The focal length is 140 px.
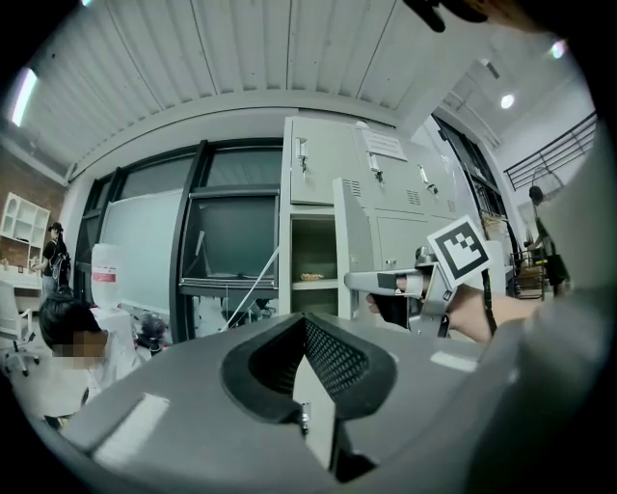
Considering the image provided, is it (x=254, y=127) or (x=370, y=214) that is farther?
(x=254, y=127)

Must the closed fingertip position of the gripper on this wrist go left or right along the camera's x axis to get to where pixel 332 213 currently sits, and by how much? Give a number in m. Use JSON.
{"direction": "right", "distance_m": 0.073}

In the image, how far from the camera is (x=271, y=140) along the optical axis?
4.428 feet

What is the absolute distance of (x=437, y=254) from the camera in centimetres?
12.7

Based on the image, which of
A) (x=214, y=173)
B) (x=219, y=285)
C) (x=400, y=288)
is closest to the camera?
(x=400, y=288)

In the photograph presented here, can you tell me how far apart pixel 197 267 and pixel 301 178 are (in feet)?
4.169

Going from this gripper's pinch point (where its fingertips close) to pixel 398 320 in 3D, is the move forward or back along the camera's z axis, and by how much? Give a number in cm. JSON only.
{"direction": "forward", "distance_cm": 7.2}

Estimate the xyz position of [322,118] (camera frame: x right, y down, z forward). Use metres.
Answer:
(0.158, -1.243, 1.140)

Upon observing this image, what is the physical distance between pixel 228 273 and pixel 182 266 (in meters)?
0.395

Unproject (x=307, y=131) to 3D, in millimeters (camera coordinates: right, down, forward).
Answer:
(3, -457, 493)

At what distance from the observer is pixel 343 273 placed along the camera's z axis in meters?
0.223

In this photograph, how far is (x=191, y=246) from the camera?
43.78 inches

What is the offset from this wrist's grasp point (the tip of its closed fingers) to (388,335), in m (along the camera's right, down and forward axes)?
(0.039, -0.002, -0.041)

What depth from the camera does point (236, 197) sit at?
47.59 inches

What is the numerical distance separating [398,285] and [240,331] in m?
0.171

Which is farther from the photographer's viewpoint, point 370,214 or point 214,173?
point 214,173

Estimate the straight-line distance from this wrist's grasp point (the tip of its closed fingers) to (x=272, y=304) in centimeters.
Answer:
125.8

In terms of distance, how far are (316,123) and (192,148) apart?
5.438 feet

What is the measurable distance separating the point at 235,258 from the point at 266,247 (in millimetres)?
292

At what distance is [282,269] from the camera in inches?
15.66

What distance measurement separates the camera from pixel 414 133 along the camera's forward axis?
1193 millimetres

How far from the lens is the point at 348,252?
22.7 cm

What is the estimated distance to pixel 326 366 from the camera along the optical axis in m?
0.078

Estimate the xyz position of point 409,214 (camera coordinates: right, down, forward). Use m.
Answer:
(0.394, -0.120, 0.483)

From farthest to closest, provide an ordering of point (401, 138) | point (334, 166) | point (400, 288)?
point (401, 138) > point (334, 166) > point (400, 288)

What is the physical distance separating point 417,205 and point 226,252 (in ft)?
4.482

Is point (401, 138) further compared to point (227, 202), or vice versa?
point (227, 202)
